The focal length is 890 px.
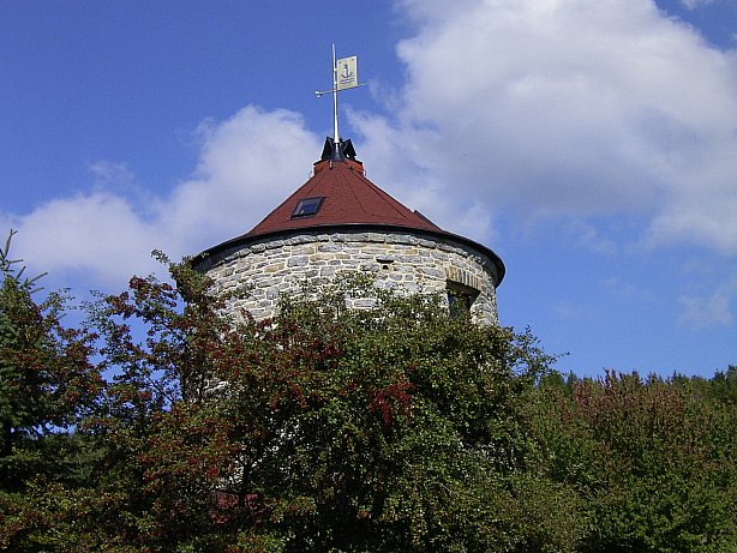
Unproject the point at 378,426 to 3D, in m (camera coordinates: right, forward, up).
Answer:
(0.10, 8.88, -1.51)

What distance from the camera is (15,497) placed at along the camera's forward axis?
33.8 feet

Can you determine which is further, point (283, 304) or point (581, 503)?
point (581, 503)

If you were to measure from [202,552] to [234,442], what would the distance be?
1.10 m

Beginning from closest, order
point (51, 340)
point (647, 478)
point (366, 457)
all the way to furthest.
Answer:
point (366, 457) < point (51, 340) < point (647, 478)

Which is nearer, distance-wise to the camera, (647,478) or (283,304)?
(283,304)

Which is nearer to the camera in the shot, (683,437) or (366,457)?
(366,457)

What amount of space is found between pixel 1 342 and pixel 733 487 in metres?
11.8

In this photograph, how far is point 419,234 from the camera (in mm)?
14866

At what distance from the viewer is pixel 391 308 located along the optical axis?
10122 mm

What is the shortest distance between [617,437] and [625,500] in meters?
1.39

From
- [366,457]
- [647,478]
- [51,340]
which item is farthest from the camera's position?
[647,478]

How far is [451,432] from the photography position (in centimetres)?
925

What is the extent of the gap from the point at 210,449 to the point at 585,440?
24.5 ft

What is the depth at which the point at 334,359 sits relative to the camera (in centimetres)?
937

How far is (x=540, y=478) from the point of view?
1047 centimetres

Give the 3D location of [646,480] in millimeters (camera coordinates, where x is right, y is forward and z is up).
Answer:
(4284, 13618, -3146)

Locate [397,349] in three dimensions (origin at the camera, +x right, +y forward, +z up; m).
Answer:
(0.31, 9.34, -0.77)

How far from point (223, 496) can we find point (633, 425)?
24.9 ft

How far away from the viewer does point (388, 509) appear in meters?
8.61

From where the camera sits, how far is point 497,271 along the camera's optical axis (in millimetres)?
16675

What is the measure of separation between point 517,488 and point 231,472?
3088 millimetres

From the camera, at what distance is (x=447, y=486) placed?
8.93m
